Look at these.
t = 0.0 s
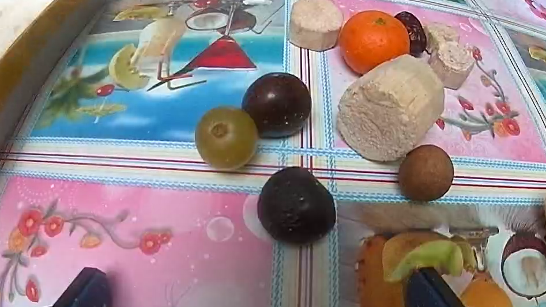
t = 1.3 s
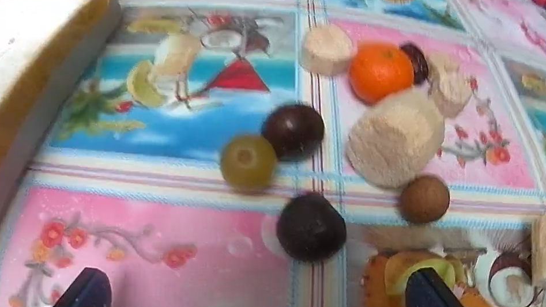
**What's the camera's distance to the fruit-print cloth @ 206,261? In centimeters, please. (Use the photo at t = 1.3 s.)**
13.1 cm or so.

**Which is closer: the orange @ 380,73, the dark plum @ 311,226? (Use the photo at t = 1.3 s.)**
That's the dark plum.

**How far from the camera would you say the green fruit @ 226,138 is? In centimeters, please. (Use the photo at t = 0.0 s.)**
Around 12.0 cm.

